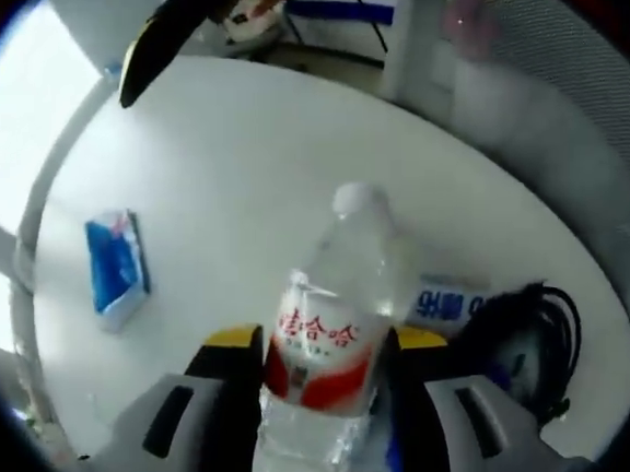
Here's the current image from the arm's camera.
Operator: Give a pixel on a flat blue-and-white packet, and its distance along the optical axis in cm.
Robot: (445, 299), 11.4 cm
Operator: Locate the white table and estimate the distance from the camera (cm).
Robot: (258, 160), 20.4 cm
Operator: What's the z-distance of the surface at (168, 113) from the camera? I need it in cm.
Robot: 31.5 cm
